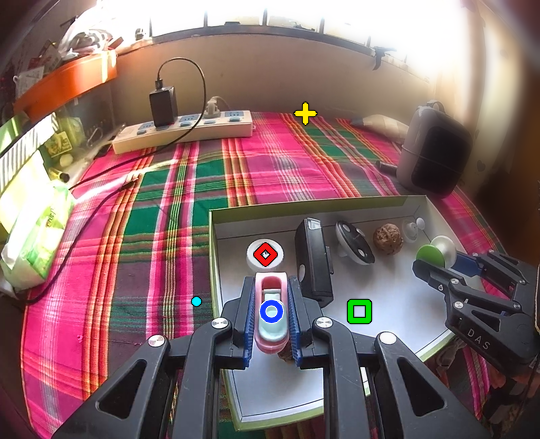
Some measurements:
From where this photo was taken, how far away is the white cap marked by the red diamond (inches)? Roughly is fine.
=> 6 inches
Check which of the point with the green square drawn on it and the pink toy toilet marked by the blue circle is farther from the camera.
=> the point with the green square drawn on it
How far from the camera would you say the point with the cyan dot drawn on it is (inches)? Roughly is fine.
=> 5 inches
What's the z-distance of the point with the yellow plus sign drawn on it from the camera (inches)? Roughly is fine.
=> 19 inches
